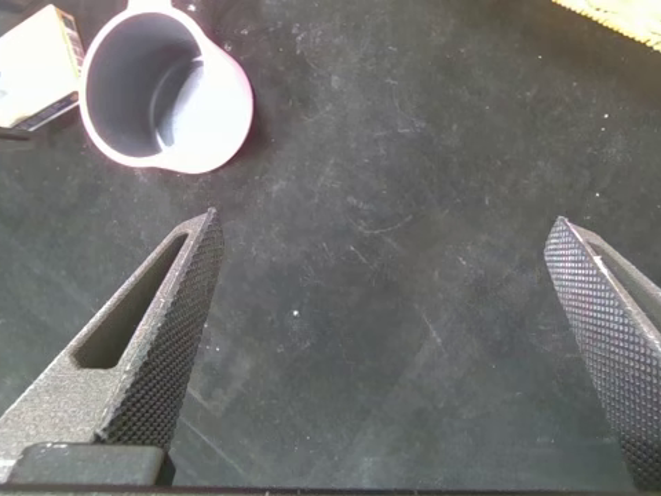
Point 43,364 appears at a camera distance of 34.6 cm.
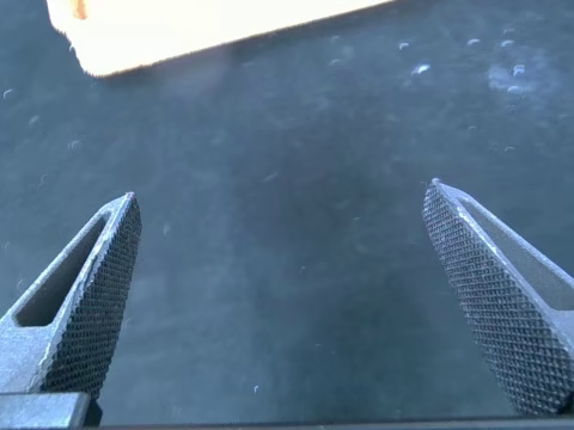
Point 25,240 appears at a camera distance of 35.2 cm.
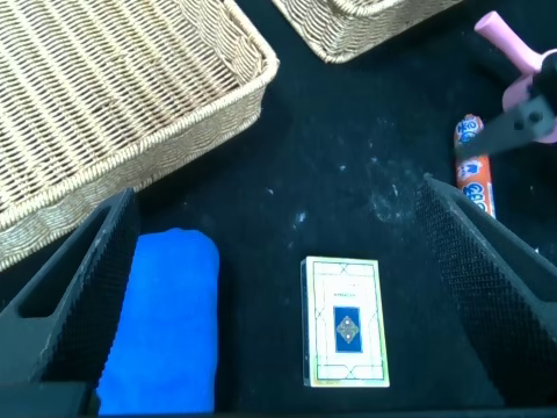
Point 254,401 appears at a camera distance of 26.8 cm.
